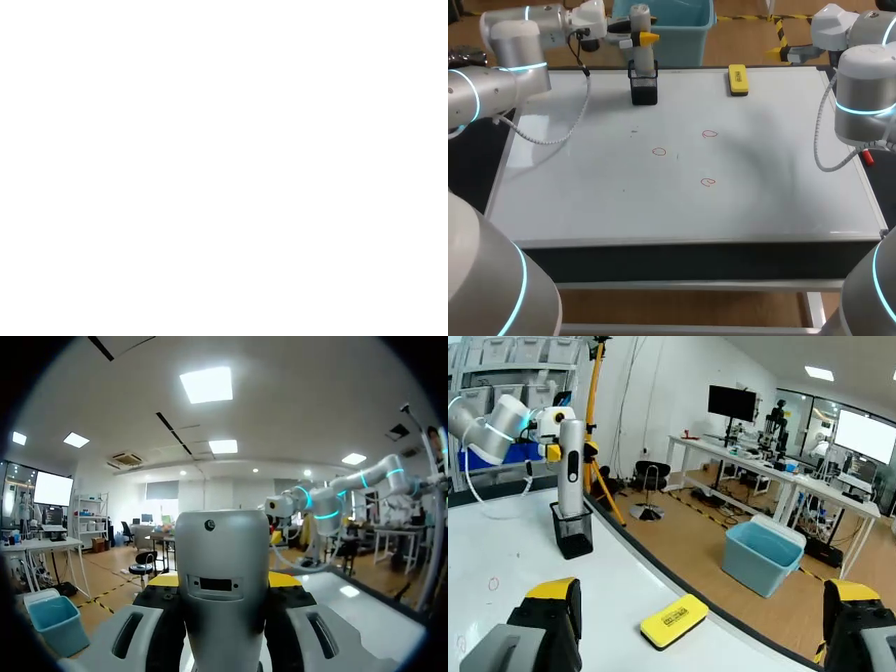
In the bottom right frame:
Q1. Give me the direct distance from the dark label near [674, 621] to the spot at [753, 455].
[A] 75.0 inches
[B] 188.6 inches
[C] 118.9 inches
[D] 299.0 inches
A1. A

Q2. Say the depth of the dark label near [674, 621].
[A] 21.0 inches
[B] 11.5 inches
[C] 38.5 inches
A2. B

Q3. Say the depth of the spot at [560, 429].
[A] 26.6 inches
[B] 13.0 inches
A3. B

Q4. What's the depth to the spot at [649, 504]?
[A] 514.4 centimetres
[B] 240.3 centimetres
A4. B

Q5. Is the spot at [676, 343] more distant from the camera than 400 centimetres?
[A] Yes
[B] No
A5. B

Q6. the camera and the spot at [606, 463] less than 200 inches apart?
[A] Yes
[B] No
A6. A

